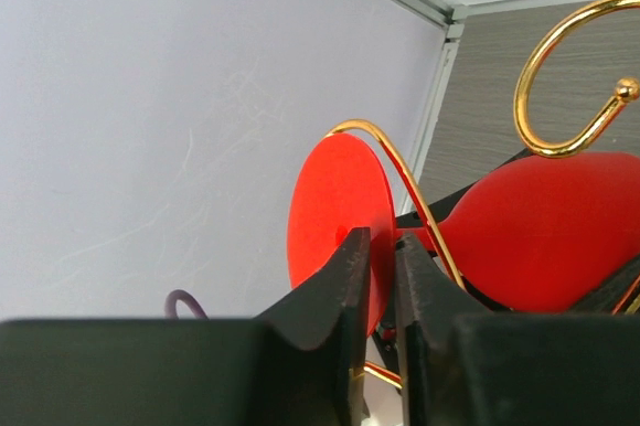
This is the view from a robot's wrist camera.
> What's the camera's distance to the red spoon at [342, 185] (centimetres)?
17.1 centimetres
